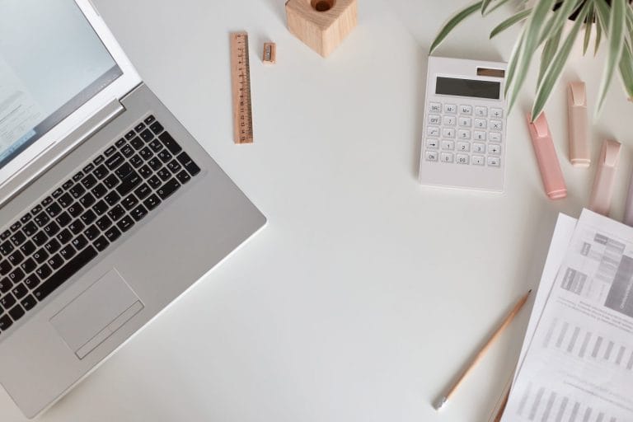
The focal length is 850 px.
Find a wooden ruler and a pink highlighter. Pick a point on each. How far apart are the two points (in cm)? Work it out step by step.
Wooden ruler: at (241, 89), depth ≈ 114.6 cm
Pink highlighter: at (546, 157), depth ≈ 108.5 cm
Difference in the image plane ≈ 40.6 cm
Depth difference = 114.6 − 108.5 = 6.1 cm
Total distance = √(difference in the image plane² + depth difference²) = √(40.6² + 6.1²) = 41.1 cm
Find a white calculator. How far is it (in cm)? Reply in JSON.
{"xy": [464, 124], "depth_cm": 110.2}
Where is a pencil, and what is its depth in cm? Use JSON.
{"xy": [481, 352], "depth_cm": 103.3}
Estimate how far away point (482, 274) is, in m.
1.065
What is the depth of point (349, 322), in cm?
106.1
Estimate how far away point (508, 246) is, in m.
1.071
